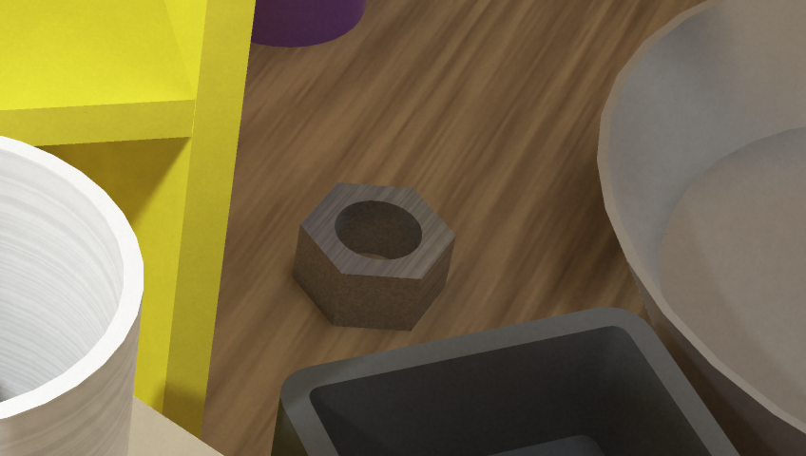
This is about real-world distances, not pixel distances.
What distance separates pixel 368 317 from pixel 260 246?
0.043 m

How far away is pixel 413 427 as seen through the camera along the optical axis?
22.99 inches

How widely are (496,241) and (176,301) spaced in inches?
7.85

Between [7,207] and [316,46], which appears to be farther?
[316,46]

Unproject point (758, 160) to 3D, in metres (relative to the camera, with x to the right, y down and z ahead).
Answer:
(0.112, -0.021, 0.716)

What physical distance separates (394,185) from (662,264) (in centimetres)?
8.4

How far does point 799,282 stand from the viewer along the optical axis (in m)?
0.675

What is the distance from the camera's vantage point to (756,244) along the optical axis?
685mm

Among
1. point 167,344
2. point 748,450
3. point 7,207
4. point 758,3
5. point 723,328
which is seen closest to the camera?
point 7,207

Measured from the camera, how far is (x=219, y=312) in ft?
2.085

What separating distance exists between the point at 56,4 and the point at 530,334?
0.169 m

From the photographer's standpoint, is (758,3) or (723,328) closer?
(723,328)

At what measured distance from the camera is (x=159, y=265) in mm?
505

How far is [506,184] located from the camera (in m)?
0.696

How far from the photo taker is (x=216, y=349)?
62.5 centimetres

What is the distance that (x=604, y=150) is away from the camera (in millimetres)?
642

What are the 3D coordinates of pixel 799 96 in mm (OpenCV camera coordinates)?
(127, -42, 730)

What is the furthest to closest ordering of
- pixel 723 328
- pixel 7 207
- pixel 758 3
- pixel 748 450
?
pixel 758 3
pixel 723 328
pixel 748 450
pixel 7 207

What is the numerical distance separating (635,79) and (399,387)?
151 mm

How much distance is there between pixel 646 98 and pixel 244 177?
0.402 ft

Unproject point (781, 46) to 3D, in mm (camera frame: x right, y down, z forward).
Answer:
(121, -58, 724)

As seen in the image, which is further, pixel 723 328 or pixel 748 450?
pixel 723 328

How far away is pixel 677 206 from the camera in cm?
69.3
